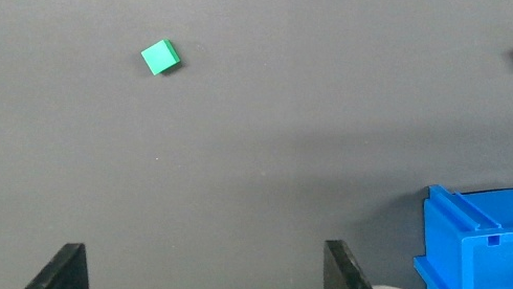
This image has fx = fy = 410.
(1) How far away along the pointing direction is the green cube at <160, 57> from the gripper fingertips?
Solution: 39.6 cm
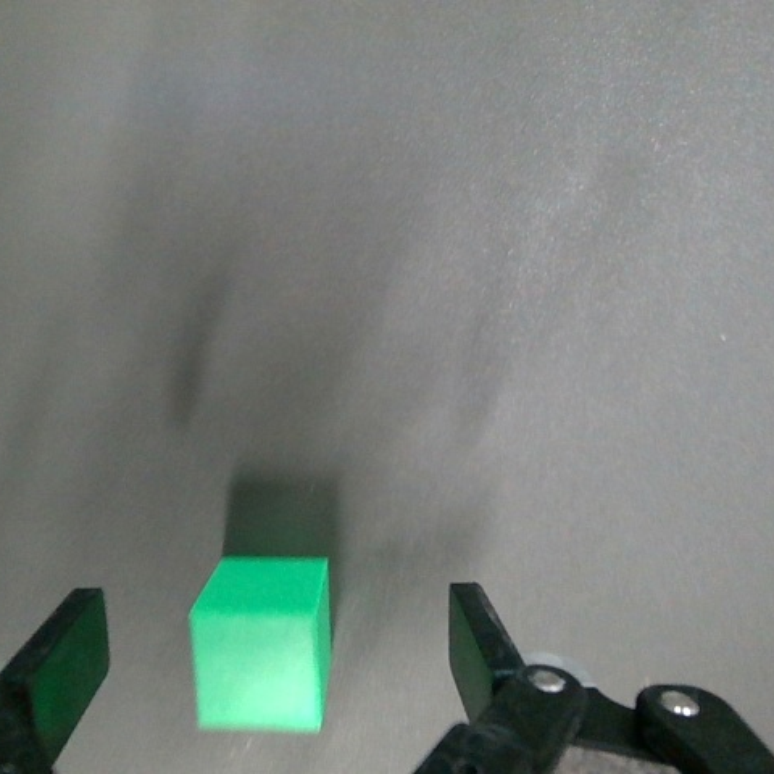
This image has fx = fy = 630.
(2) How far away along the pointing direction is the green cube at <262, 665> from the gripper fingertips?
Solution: 0.6 cm
